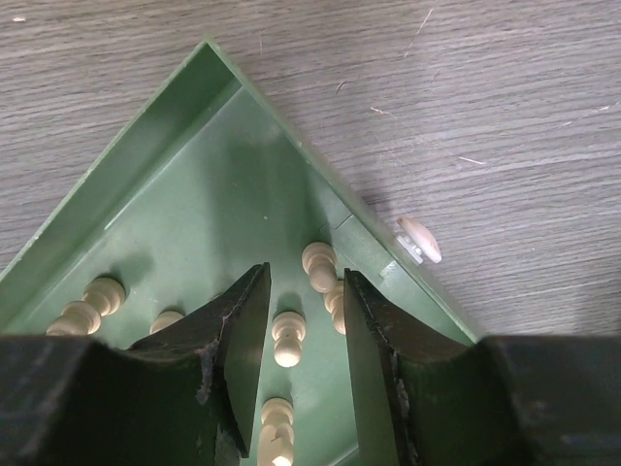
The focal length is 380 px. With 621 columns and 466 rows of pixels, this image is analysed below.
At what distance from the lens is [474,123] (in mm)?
162

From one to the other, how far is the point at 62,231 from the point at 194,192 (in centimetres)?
5.2

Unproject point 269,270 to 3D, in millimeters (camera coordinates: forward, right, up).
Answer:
(166, -19, -17)

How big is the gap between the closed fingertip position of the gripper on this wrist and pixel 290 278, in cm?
2.9

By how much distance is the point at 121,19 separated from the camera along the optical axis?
0.144 metres

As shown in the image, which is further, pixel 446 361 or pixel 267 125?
pixel 267 125

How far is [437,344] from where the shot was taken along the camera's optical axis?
0.076 metres

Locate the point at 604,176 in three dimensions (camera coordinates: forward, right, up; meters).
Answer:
(0.171, 0.133, 0.026)

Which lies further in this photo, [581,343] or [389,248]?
[389,248]

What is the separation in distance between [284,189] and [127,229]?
0.072m

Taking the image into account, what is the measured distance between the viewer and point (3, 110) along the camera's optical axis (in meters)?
0.152

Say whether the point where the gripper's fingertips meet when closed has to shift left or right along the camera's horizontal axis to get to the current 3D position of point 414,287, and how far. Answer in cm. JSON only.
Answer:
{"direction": "right", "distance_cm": 5.2}

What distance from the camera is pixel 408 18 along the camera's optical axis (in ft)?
0.489

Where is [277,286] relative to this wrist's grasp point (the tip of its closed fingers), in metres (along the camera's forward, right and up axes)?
(0.029, -0.013, -0.008)

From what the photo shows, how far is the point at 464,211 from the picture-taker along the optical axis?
0.568 ft

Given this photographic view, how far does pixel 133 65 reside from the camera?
0.149 metres

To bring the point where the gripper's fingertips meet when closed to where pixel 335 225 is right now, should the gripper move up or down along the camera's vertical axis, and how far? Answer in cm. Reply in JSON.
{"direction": "up", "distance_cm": 2.1}

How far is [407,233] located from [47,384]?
0.385 feet

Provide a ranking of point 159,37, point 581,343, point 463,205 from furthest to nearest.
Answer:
point 463,205 → point 159,37 → point 581,343

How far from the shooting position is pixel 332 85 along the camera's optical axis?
6.10 inches

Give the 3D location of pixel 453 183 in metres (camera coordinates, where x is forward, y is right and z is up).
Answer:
(0.169, 0.063, 0.022)

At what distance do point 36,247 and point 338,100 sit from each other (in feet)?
0.391

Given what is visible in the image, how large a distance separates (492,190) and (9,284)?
0.190 m

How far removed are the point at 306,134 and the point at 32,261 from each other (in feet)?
0.358

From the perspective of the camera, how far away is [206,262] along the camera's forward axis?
0.569ft

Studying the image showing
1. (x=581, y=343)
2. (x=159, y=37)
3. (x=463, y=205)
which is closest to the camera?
(x=581, y=343)

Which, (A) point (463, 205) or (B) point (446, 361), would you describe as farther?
(A) point (463, 205)
